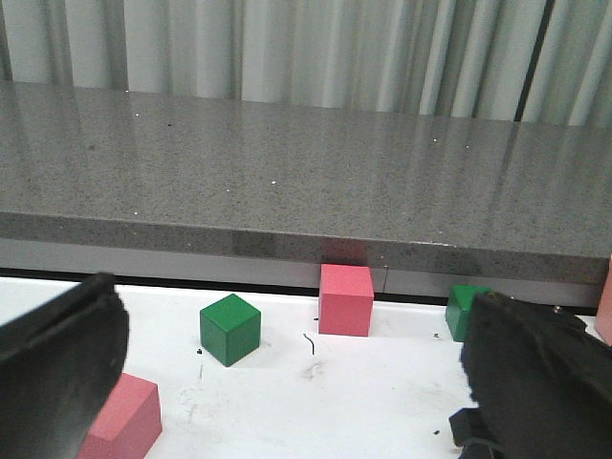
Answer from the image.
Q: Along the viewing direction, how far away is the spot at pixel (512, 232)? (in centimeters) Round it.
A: 62 centimeters
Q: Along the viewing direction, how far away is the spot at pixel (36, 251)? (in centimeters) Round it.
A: 60 centimeters
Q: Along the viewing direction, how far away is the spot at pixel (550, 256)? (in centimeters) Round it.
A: 58 centimeters
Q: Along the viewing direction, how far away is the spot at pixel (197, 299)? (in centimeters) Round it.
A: 59 centimeters
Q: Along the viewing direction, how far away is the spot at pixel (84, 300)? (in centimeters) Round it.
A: 8 centimeters
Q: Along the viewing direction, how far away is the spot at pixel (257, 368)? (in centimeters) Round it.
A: 50 centimeters
